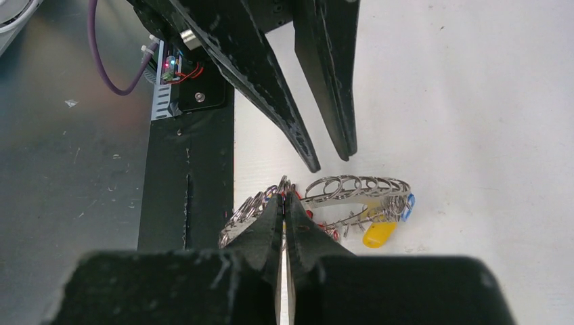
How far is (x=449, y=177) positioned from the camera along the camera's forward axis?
0.306 metres

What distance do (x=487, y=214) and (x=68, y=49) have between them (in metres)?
0.664

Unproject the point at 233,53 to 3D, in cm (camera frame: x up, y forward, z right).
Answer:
(3.8, 10.1, -1.9)

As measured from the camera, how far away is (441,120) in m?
0.326

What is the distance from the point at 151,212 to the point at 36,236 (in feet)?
0.599

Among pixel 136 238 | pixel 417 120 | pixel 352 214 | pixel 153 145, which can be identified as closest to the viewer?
pixel 352 214

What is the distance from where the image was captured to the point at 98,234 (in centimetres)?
38.2

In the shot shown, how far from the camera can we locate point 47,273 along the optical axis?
0.383m

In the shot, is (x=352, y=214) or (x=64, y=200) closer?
(x=352, y=214)

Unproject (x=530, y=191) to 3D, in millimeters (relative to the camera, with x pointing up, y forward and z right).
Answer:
(-27, 286, 240)

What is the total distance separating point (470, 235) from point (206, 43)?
0.301 m

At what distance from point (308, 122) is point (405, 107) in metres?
0.114

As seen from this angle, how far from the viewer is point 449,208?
0.978 feet

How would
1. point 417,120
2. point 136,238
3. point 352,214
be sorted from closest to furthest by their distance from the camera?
point 352,214, point 417,120, point 136,238

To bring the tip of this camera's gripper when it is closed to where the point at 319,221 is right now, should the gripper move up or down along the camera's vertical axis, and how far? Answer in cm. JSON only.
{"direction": "down", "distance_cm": 4.3}

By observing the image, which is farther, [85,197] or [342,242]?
[85,197]

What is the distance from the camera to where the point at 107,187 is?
40.1 cm

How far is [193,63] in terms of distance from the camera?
0.414 meters

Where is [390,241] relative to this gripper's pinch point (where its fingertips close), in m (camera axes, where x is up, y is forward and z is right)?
(-0.061, 0.151, 0.108)

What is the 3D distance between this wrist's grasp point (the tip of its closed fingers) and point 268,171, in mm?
205

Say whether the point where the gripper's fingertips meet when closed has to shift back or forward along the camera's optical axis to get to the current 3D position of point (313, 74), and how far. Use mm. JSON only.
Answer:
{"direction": "back", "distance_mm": 20}

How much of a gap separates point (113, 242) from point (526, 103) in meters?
0.514

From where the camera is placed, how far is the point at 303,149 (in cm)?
13.7

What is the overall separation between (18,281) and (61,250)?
0.070m

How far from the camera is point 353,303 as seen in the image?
0.098 ft

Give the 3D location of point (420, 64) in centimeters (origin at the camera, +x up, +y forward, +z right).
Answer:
(12.1, 35.1, 16.0)

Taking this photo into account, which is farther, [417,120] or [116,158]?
[116,158]
